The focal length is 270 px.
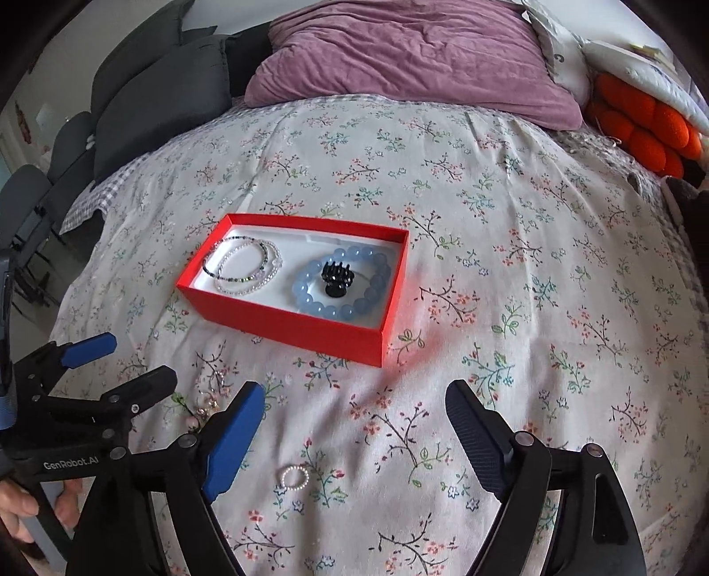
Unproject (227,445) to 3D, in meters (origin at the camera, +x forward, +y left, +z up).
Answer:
(0.074, 0.041, -0.043)

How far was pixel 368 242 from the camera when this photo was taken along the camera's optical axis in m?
0.215

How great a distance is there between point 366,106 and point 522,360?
45.0 cm

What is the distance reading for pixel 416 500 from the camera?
14.5cm

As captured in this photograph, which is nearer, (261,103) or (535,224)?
(535,224)

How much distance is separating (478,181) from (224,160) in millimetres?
386

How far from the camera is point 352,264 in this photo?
0.211 m

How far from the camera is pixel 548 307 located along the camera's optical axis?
0.207 meters

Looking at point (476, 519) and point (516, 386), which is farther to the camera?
point (516, 386)

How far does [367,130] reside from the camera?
0.336 meters

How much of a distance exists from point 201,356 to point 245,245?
0.363ft

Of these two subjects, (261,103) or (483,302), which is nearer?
(483,302)

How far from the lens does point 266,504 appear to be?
6.05 inches

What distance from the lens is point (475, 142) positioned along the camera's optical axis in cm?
30.7

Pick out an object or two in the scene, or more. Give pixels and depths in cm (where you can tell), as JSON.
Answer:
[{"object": "small pearl ring", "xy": [295, 477]}, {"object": "purple pillow", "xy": [412, 58]}, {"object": "red box", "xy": [284, 317], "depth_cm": 17.5}, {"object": "blue bead bracelet", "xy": [310, 297]}]

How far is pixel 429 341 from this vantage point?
20.7cm

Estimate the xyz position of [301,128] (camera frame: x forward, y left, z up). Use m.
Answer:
(0.355, 0.085, 0.290)

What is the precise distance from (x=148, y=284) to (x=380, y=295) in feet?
0.941
